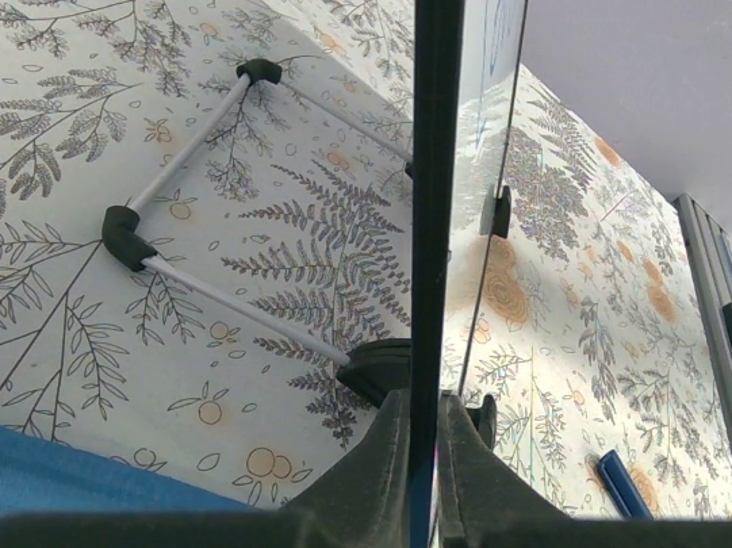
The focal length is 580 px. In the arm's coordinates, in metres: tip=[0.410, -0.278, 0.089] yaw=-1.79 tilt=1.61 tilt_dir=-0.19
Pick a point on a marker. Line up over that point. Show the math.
Marker: pixel (610, 467)
Spot straight below the gripper: (286, 520)
Gap right in the image ≈ 0.184 m
Gap up in the image ≈ 0.080 m
Image right, in the arm's axes = (cos(yaw), sin(yaw)) = (cos(-1.79), sin(-1.79)) = (-0.217, -0.976)
Image up, in the arm's axes = (-sin(yaw), cos(yaw)) = (0.976, -0.217)
Move = gap right × image right + gap up × image up = 0.184 × (-0.217, -0.976) + 0.080 × (0.976, -0.217) = (0.038, -0.197) m
Goal = tip + move = (0.410, -0.278) + (0.038, -0.197) = (0.448, -0.475) m
Length of the move = √(0.038² + (-0.197)²) = 0.201 m
Lined up already (within 0.02 m)? 0.201 ≥ 0.02, so no
